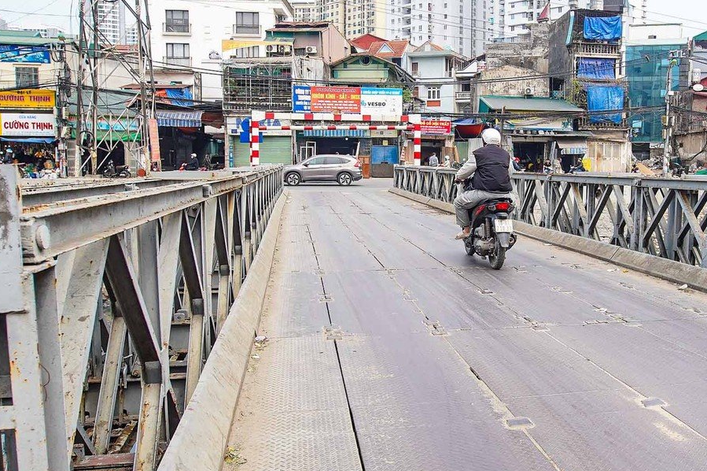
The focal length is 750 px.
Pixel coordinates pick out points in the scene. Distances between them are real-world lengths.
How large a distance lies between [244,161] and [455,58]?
17738 millimetres

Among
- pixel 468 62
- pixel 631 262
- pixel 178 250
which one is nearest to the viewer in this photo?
pixel 178 250

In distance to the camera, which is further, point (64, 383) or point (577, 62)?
point (577, 62)

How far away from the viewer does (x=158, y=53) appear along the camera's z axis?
54119 mm

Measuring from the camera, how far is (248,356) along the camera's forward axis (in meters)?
5.53

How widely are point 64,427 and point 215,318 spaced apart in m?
4.25

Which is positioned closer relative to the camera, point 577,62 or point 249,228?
point 249,228

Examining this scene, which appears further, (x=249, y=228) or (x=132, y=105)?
(x=132, y=105)

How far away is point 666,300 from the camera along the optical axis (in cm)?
702

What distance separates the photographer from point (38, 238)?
6.85 ft

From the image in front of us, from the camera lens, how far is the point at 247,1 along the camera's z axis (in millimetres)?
54765

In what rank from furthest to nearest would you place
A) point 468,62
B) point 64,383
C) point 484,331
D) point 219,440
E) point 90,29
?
point 468,62 > point 90,29 > point 484,331 > point 219,440 > point 64,383

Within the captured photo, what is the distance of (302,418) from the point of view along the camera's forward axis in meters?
4.31

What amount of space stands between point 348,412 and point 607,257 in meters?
6.38

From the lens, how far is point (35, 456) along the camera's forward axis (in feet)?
6.75

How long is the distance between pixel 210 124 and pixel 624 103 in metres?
25.9

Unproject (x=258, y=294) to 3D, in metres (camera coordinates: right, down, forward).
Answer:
(-0.85, 0.56, 7.31)

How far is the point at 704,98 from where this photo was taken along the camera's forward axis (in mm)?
46828

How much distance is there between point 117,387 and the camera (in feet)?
18.6

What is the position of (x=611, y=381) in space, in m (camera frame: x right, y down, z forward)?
(1.65, 0.93, 4.61)

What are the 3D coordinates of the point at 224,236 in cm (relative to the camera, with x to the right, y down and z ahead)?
(-112, 1, 708)

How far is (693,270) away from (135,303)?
6.21 meters

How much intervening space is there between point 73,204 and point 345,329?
12.9 ft
